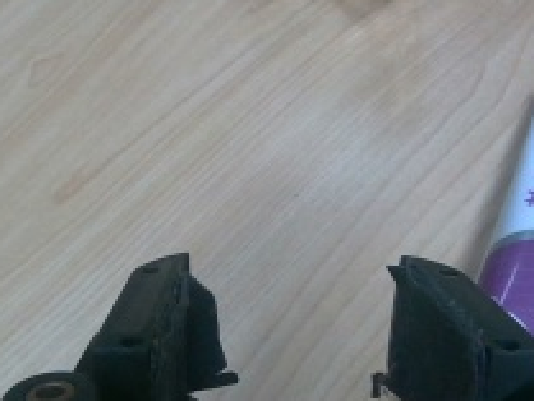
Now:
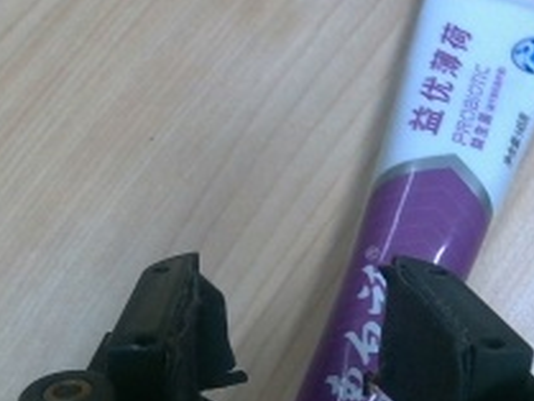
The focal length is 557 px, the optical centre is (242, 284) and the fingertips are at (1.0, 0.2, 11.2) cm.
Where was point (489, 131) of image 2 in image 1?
out of view
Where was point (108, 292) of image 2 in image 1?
[248, 319]
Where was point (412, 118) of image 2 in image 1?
[528, 197]
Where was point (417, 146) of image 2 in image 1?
[532, 220]
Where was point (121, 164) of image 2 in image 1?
[269, 213]
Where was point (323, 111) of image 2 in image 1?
[444, 187]
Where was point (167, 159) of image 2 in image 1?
[308, 213]
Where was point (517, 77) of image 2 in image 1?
out of view
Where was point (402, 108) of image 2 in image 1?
[518, 188]
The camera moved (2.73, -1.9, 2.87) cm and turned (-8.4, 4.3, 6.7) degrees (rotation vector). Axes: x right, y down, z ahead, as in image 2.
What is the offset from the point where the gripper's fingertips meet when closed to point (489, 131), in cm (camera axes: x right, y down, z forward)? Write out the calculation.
Match in image 1: out of view, so can't triangulate
Depth by eye ≈ 14.3 cm
Right of the camera = (x - centre x) · depth / focal length = (489 - 242) · 14.3 / 557 = 6.3 cm
Down from the camera = (y - centre y) · depth / focal length = (131 - 284) · 14.3 / 557 = -3.9 cm
Offset = (right, down, depth) - fingertips = (6.3, -3.9, 14.3) - (1.0, 0.2, 11.2) = (5.3, -4.1, 3.1) cm
Between the fingers? no
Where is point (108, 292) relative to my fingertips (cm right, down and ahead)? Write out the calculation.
Match in image 1: (248, 319)
Lens distortion: small
Corrected for the turn = (248, 319) rotated by (8.4, -4.3, -6.7) degrees = (205, 239)
Parallax in x = 205 - 108 = 97 px
Pixels from centre = 205 - 242 = -37 px
Depth = (focal length · move right - pixels from centre · move ahead) / parallax = (557 · 2.73 - (-37) · 2.87) / 97 = (1520.61 - (-106.19)) / 97 = 1626.8 / 97 = 16.8 cm
Right of the camera = (x - centre x) · depth / focal length = (108 - 242) · 16.8 / 557 = -4.0 cm
Down from the camera = (y - centre y) · depth / focal length = (292 - 284) · 16.8 / 557 = 0.2 cm
Offset = (right, down, depth) - fingertips = (-4.0, 0.2, 16.8) - (1.0, 0.2, 11.2) = (-5.0, 0.0, 5.6) cm
Between the fingers? no
